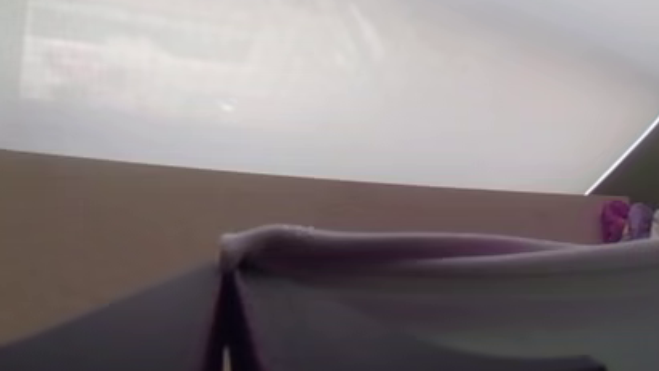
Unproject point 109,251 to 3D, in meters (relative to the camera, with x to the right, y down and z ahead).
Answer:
(-0.176, 0.056, 0.422)

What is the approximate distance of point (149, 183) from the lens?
0.481 metres

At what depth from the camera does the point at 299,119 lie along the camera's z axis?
0.797m

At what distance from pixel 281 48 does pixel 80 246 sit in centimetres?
37.7

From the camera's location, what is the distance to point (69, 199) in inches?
16.95

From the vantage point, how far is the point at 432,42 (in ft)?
2.442

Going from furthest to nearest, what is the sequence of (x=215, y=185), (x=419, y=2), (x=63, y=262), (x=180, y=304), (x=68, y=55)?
1. (x=419, y=2)
2. (x=68, y=55)
3. (x=215, y=185)
4. (x=63, y=262)
5. (x=180, y=304)

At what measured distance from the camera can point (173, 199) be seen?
0.482m

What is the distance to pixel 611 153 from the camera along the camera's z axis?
1.157 metres

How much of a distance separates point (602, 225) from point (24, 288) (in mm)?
780

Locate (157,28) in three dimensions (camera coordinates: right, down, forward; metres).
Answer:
(-0.198, -0.183, 0.605)

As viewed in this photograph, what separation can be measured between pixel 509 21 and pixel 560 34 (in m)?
0.117

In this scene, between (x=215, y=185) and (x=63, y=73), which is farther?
(x=63, y=73)

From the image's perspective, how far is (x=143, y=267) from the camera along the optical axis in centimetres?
42.9

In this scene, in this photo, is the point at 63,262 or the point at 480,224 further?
the point at 480,224

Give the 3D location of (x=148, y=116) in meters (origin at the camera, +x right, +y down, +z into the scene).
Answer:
(-0.243, -0.092, 0.712)

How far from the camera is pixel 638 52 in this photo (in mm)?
894

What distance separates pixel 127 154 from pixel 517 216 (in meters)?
0.549

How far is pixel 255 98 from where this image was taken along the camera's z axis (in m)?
0.741

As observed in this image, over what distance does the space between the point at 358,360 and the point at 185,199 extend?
450 millimetres

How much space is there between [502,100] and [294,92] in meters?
0.367

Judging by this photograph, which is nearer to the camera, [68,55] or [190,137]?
[68,55]

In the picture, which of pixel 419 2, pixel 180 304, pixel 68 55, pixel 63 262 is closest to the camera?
pixel 180 304
